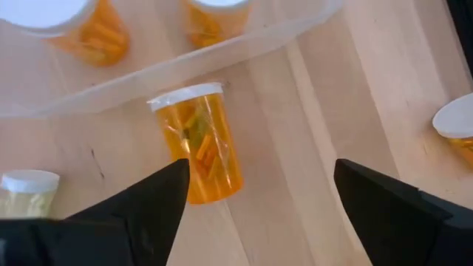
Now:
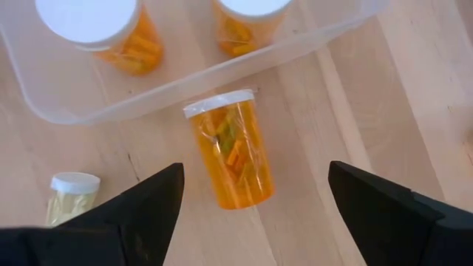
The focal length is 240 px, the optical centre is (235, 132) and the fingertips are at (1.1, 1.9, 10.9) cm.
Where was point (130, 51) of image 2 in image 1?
[91, 40]
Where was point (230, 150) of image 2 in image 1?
[199, 144]
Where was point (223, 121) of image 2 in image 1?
[192, 115]
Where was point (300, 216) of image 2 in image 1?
[270, 210]
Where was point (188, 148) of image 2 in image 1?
[156, 143]
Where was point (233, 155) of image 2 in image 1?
[202, 150]
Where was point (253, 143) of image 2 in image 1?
[221, 137]
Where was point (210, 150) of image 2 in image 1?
[178, 144]
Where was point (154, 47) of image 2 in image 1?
[118, 37]
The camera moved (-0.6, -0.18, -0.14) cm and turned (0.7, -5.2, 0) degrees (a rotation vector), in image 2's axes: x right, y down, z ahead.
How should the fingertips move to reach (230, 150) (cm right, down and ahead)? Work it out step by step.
In image 1: (199, 144)
Lens distortion: small
Corrected for the turn = (199, 144) rotated by (-0.7, 5.2, 0) degrees = (221, 147)
Parallax in x = 221 - 230 = -9 px, too small to triangulate
Estimated depth ≈ 14.0 cm
Right of the camera = (x - centre x) × depth / focal length = (230 - 235) × 14.0 / 240 = -0.3 cm
Down from the camera = (y - centre y) × depth / focal length = (150 - 132) × 14.0 / 240 = 1.1 cm
From the fingertips = (right, down, depth) - fingertips = (-0.3, 1.1, 14.0) - (1.1, 1.9, 10.9) = (-1.4, -0.8, 3.1) cm
Between the fingers? no
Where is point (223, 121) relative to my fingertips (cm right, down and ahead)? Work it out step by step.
In image 1: (192, 115)
Lens distortion: small
Corrected for the turn = (192, 115) rotated by (-0.7, 5.2, 0) degrees = (214, 118)
Parallax in x = 214 - 223 = -9 px, too small to triangulate
Estimated depth ≈ 13.9 cm
Right of the camera = (x - centre x) × depth / focal length = (223 - 235) × 13.9 / 240 = -0.7 cm
Down from the camera = (y - centre y) × depth / focal length = (121 - 132) × 13.9 / 240 = -0.6 cm
From the fingertips = (right, down, depth) - fingertips = (-0.7, -0.6, 13.9) - (1.1, 1.9, 10.9) = (-1.8, -2.5, 3.0) cm
Between the fingers? no
